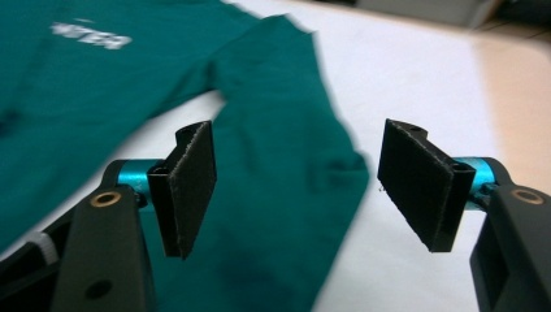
How far into the scene is the spot at pixel (539, 157), counting from the camera? Give it in inches. No need to be exact. Number only.
Answer: 7
Depth of the spot at pixel (40, 57) from the viewer? Give it in inches. No need to be exact. Number only.
Answer: 9
If you stretched a string from the spot at pixel (241, 83) straight to the spot at pixel (176, 48), how long would it be? Give it in inches. No need to be exact. Number only.
Answer: 4
If I'm looking through this camera, how far away is the spot at pixel (241, 237)? Give it in inches. No need to be exact. Number only.
Answer: 5
